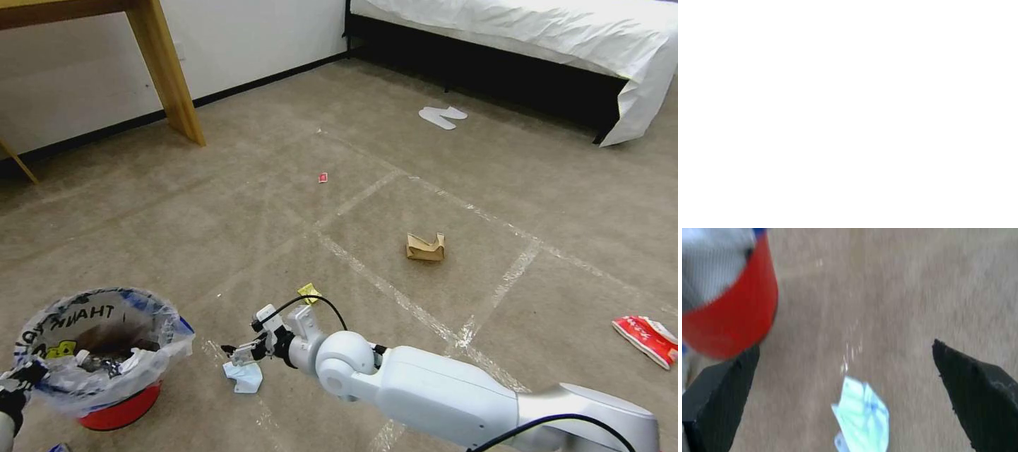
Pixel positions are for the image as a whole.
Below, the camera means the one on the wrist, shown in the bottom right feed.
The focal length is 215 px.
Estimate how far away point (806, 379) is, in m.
0.418
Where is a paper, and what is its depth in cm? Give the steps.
Position in the image: (862, 430)
Opposite edges: (841, 433), (888, 418)
Apparent size = sqrt((888 - 841)^2 + (433 - 418)^2) = 49 px
True size: about 7.5 cm
Depth = focal length * true size / apparent size = 215 * 7.5 / 49 = 32.9 cm
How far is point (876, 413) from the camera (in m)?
0.336
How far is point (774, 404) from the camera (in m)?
0.416
